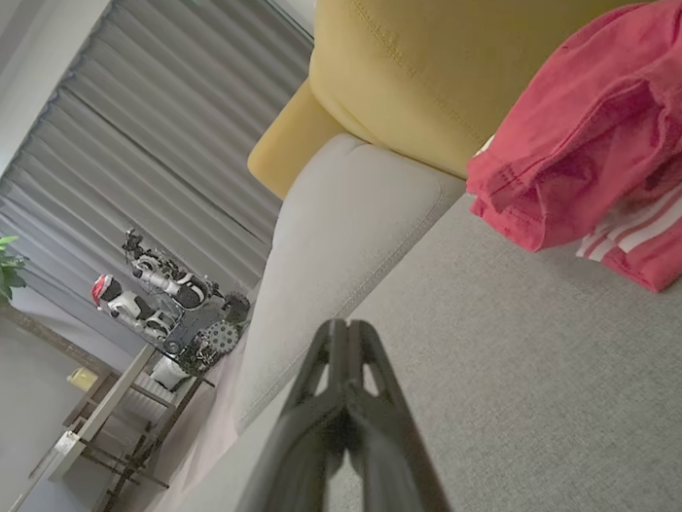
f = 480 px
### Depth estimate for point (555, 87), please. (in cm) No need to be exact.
roughly 30 cm

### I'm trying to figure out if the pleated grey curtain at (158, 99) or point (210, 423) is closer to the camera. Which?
point (210, 423)

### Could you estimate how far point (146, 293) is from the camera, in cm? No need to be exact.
roughly 397 cm

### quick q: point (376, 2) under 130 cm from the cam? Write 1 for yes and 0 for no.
1

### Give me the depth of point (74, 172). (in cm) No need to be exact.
roughly 377 cm

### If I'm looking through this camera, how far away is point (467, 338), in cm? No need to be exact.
roughly 30 cm

